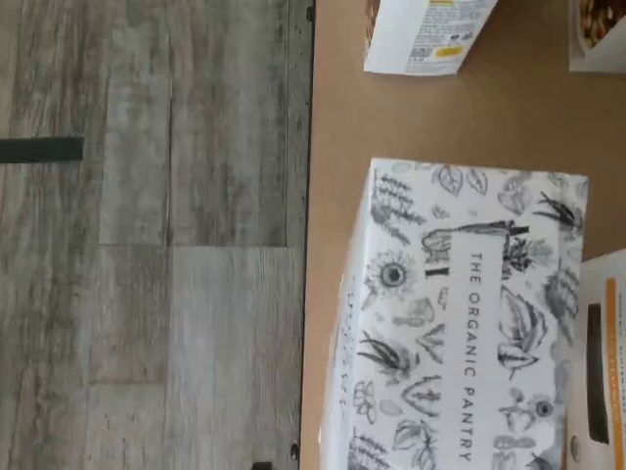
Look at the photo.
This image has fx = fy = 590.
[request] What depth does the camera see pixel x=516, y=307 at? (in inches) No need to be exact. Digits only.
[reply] 6
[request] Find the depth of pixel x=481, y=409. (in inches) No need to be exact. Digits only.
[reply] 6
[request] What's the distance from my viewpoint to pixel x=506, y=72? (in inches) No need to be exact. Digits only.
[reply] 15
